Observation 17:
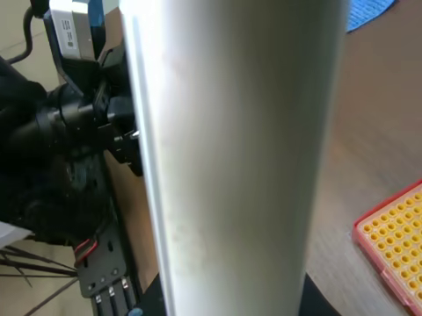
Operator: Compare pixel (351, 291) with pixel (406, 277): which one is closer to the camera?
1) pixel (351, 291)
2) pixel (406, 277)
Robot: 1
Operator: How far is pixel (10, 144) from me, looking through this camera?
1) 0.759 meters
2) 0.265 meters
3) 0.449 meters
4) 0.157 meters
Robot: 2
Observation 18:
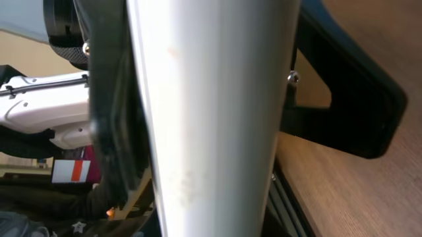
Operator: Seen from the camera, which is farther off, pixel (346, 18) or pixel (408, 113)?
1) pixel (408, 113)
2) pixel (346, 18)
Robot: 2
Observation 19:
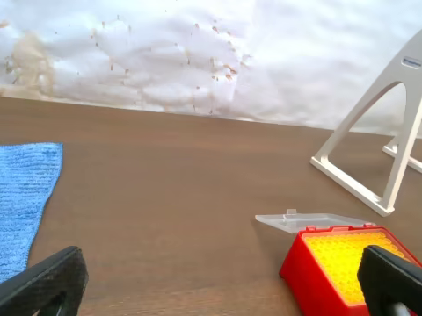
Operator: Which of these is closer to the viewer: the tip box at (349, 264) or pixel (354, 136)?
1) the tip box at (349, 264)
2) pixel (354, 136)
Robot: 1
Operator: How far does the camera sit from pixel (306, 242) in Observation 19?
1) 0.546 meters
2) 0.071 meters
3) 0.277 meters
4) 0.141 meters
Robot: 3
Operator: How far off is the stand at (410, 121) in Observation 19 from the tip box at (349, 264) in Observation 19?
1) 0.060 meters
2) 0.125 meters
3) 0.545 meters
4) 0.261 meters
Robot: 4
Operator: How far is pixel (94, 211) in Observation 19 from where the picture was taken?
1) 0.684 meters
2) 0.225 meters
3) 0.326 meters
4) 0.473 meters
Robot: 3
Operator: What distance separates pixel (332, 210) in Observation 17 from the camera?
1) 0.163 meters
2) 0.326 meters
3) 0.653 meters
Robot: 2
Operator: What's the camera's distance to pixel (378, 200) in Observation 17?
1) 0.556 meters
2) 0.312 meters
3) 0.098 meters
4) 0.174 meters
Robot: 2
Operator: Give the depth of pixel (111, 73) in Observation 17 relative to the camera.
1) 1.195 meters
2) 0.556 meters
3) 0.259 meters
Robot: 3
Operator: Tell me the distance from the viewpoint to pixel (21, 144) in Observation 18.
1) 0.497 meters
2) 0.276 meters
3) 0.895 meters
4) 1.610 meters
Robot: 2
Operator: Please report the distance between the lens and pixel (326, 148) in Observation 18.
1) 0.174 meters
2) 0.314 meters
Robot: 2
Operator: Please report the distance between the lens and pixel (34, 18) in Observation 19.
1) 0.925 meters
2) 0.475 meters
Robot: 2
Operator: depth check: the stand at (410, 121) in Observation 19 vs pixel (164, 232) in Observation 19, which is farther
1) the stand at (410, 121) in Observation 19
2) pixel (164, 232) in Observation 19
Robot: 1
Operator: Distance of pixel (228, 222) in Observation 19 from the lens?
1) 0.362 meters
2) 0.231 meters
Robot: 1
